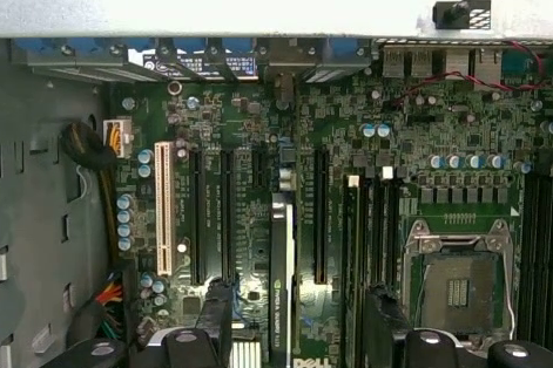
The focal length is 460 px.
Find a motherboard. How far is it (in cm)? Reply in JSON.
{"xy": [295, 190], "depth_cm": 24.2}
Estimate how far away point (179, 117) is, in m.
0.301
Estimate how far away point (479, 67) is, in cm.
27.6
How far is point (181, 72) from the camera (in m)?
0.239
